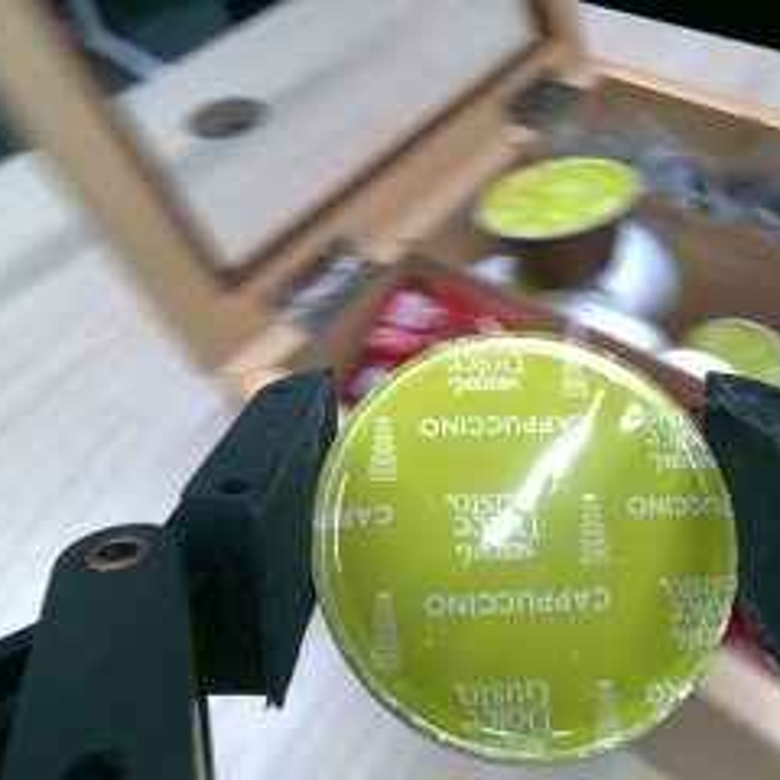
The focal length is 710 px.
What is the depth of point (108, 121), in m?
0.186
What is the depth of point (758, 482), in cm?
8.1
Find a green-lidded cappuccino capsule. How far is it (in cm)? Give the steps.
Position in the image: (524, 518)
Edges: (316, 549), (732, 549)
Apparent size = 732 − 316 = 416 px
Physical size ≈ 4.5 cm
Distance = focal length × physical size ÷ apparent size = 710 × 4.5 ÷ 416 = 7.7 cm
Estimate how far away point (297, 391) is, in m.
0.090
